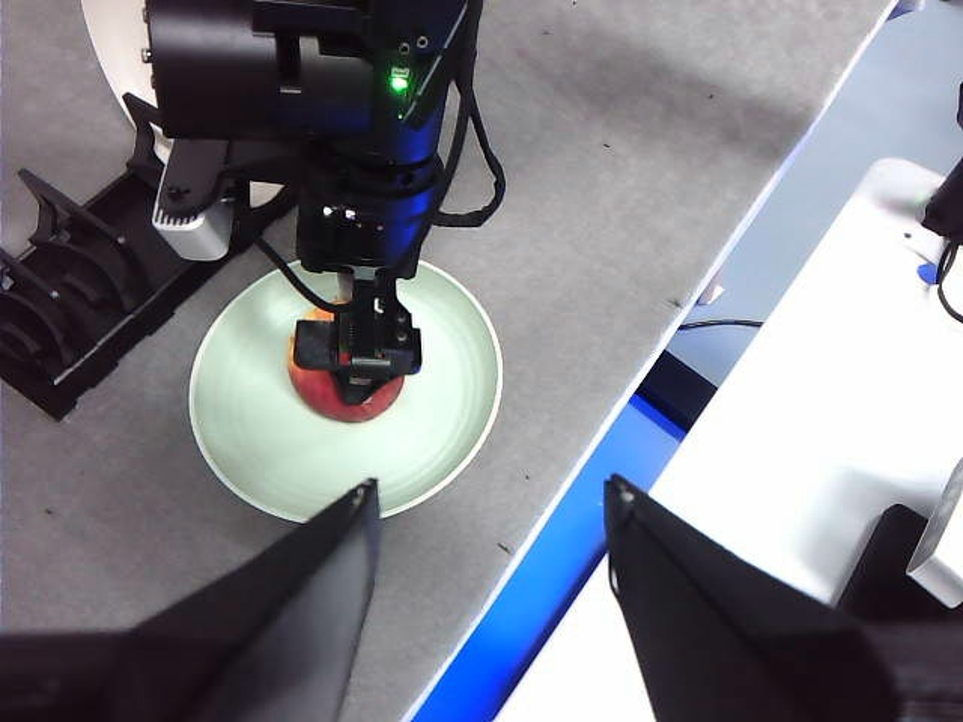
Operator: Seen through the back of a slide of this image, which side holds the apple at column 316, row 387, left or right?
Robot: right
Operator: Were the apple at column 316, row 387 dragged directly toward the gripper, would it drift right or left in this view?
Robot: right
